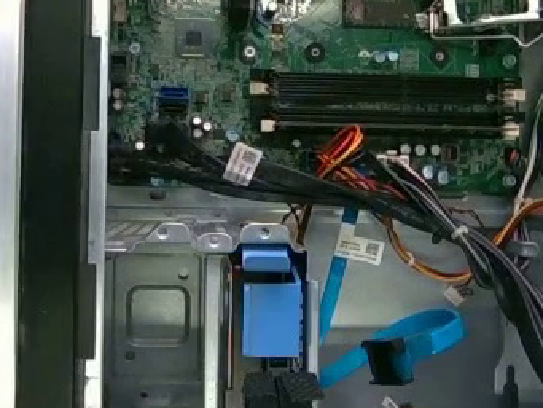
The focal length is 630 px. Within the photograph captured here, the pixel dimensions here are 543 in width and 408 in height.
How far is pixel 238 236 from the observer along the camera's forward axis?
22.9cm

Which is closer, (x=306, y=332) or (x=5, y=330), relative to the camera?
(x=306, y=332)

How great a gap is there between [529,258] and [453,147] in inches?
2.93

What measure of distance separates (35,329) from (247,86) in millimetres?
204

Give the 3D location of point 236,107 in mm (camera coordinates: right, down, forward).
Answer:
(-21, -56, 364)

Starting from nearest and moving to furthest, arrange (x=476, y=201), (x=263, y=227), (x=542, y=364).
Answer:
(x=263, y=227) → (x=542, y=364) → (x=476, y=201)

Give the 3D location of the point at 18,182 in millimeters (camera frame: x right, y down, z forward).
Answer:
(-82, -7, 201)

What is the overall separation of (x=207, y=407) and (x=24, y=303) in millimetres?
75

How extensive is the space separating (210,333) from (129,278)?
0.511ft

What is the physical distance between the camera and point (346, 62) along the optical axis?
371 millimetres

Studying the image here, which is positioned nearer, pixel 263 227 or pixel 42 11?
pixel 42 11

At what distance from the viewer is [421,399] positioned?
40.2 centimetres

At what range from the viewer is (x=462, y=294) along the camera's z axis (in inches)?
15.60

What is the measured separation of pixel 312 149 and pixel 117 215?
120 mm

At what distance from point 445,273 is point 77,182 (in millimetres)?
244

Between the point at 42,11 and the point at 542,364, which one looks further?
the point at 542,364

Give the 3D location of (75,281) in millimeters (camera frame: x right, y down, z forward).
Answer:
(-65, 25, 207)

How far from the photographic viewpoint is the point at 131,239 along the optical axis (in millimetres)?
236

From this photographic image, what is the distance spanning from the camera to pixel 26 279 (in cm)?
20.2

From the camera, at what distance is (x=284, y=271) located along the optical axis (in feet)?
0.751

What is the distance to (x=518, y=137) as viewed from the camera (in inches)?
15.12

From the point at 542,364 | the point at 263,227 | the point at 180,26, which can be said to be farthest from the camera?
the point at 180,26

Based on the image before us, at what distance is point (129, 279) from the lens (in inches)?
14.72
